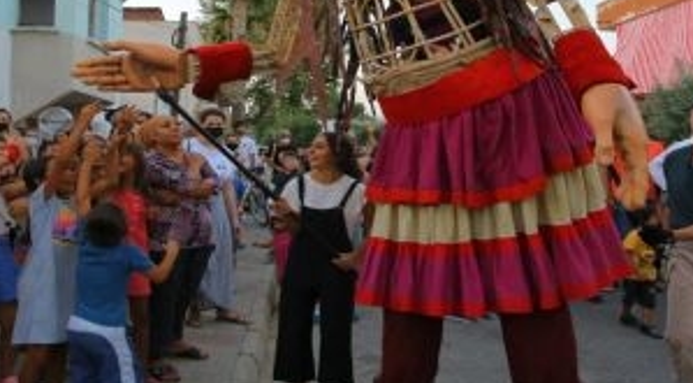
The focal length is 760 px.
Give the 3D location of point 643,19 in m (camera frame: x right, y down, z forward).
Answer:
(7.80, -4.55, 19.80)

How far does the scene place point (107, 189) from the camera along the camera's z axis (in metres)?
3.63

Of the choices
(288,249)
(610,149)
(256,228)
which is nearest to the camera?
(610,149)

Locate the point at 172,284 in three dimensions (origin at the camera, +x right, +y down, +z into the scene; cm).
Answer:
(-105, 55, 462)

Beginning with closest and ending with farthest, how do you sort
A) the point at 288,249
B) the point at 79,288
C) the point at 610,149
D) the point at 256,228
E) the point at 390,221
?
the point at 610,149 < the point at 390,221 < the point at 79,288 < the point at 288,249 < the point at 256,228

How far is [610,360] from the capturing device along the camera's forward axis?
5.30m

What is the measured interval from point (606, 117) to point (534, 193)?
1.05 ft

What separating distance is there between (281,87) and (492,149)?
2.89 feet

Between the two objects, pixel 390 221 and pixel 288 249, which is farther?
pixel 288 249

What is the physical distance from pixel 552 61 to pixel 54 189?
95.3 inches

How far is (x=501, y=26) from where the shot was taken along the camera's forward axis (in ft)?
7.74

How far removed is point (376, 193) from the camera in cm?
253

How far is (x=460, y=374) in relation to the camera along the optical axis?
477 centimetres

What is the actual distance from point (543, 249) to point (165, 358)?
3147 mm

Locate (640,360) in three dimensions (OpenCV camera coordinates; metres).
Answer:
(1.97, 1.12, 5.32)

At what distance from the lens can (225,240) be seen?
5.90 metres

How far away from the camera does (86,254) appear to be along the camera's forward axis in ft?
10.8

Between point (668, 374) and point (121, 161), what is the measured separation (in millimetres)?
3617

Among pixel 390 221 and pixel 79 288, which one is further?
pixel 79 288

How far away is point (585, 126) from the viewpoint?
2449 mm

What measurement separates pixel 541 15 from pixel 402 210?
0.75m

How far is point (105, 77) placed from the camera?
8.45 ft

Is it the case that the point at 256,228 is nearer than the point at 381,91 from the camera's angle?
No
